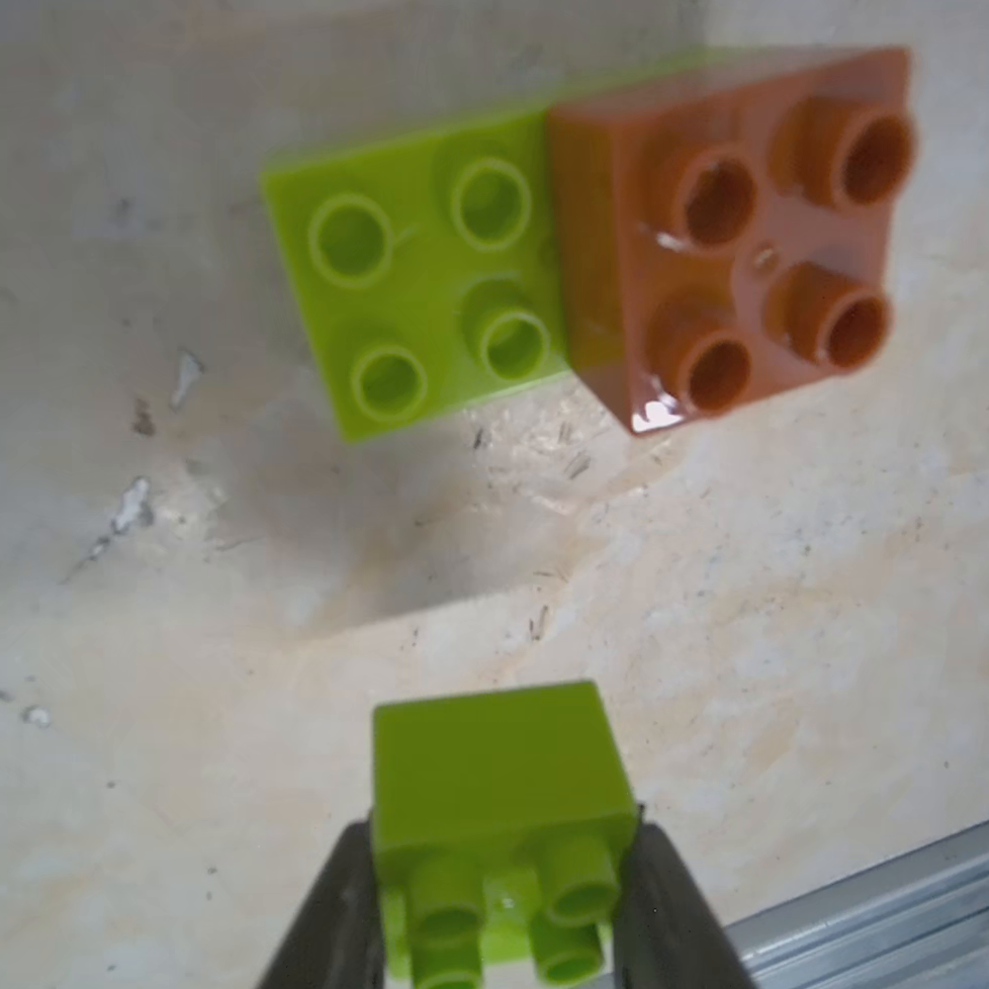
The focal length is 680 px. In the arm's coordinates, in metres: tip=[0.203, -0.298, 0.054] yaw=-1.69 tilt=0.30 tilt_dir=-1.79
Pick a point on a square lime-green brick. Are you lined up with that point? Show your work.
Square lime-green brick: at (499, 783)
Spot straight below the gripper: (481, 838)
Gap right in the image ≈ 0.001 m
Gap up in the image ≈ 0.016 m
Image right, in the arm's axes = (cos(yaw), sin(yaw)) = (cos(-1.69), sin(-1.69)) = (-0.119, -0.993)
Image up, in the arm's axes = (-sin(yaw), cos(yaw)) = (0.993, -0.119)
Move = gap right * image right + gap up * image up = 0.001 * (-0.119, -0.993) + 0.016 * (0.993, -0.119) = (0.016, -0.003) m
Target = tip + move = (0.203, -0.298) + (0.016, -0.003) = (0.219, -0.301) m
Distance to move = sqrt(0.016^2 + (-0.003)^2) = 0.016 m
Lined up (within 0.02 m)? 0.016 < 0.02, so yes
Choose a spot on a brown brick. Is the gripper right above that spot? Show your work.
Brown brick: at (739, 227)
Spot straight below the gripper: (481, 838)
Gap right in the image ≈ 0.026 m
Gap up in the image ≈ 0.077 m
Image right, in the arm's axes = (cos(yaw), sin(yaw)) = (cos(-1.69), sin(-1.69)) = (-0.119, -0.993)
Image up, in the arm's axes = (-sin(yaw), cos(yaw)) = (0.993, -0.119)
Move = gap right * image right + gap up * image up = 0.026 * (-0.119, -0.993) + 0.077 * (0.993, -0.119) = (0.073, -0.035) m
Target = tip + move = (0.203, -0.298) + (0.073, -0.035) = (0.276, -0.333) m
Distance to move = sqrt(0.073^2 + (-0.035)^2) = 0.081 m
Lined up (within 0.02 m)? 0.081 >= 0.02, so no
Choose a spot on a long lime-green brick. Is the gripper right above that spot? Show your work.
Long lime-green brick: at (413, 289)
Spot straight below the gripper: (481, 838)
Gap right in the image ≈ -0.002 m
Gap up in the image ≈ 0.068 m
Image right, in the arm's axes = (cos(yaw), sin(yaw)) = (cos(-1.69), sin(-1.69)) = (-0.119, -0.993)
Image up, in the arm's axes = (-sin(yaw), cos(yaw)) = (0.993, -0.119)
Move = gap right * image right + gap up * image up = -0.002 * (-0.119, -0.993) + 0.068 * (0.993, -0.119) = (0.068, -0.006) m
Target = tip + move = (0.203, -0.298) + (0.068, -0.006) = (0.271, -0.304) m
Distance to move = sqrt(0.068^2 + (-0.006)^2) = 0.068 m
Lined up (within 0.02 m)? 0.068 >= 0.02, so no
